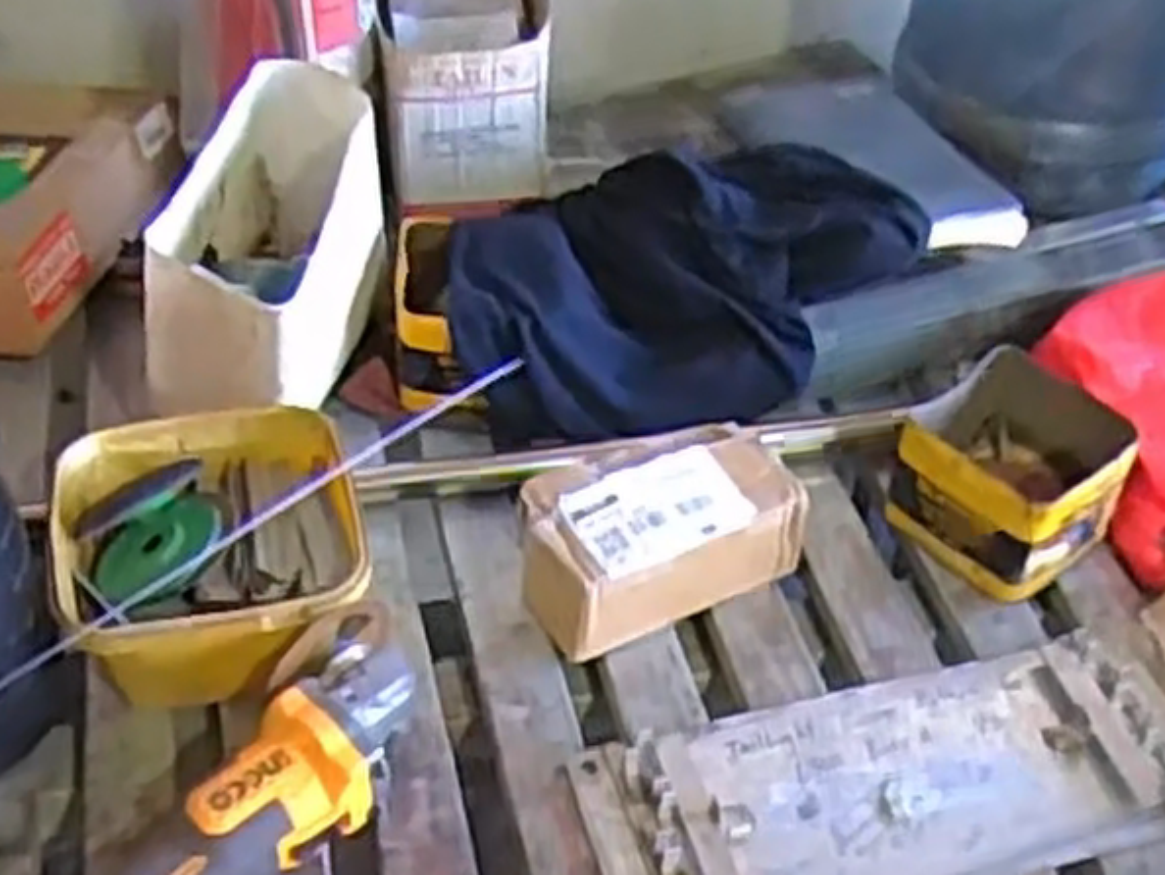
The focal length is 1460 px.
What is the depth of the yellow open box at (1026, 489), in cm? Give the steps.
Opposite edges: (913, 408), (1103, 539)
Physical span ≈ 15.3 cm
Span in pixels = √((1103 − 913)² + (539 − 408)²) = 231 px
Distance from the camera = focal length × physical span ÷ span in pixels = 1460 × 15.3 ÷ 231 = 96.7 cm
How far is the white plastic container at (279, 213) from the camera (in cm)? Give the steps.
Opposite edges: (263, 60), (263, 406)
Physical span ≈ 23.2 cm
Span in pixels = 406 − 60 = 346 px
Distance from the camera = focal length × physical span ÷ span in pixels = 1460 × 23.2 ÷ 346 = 97.9 cm
